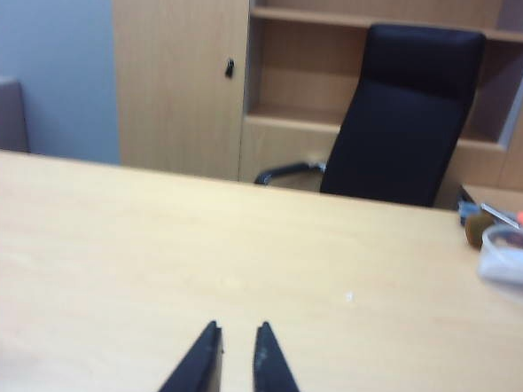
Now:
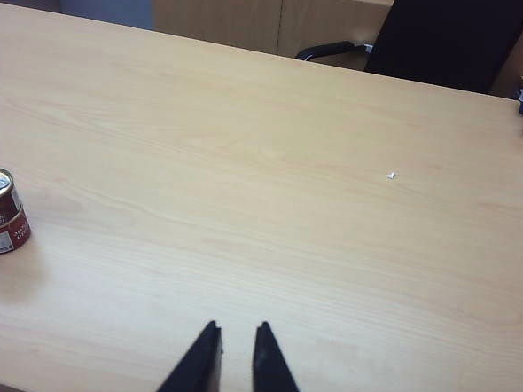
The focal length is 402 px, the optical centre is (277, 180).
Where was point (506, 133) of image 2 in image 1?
[451, 245]
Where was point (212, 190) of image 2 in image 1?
[175, 329]
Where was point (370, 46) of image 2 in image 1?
[324, 167]
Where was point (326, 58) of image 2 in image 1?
[284, 179]
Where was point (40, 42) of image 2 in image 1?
[8, 186]
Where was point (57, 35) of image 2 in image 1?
[25, 178]
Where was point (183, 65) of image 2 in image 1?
[148, 199]
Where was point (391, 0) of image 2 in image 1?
[337, 127]
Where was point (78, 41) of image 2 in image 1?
[46, 183]
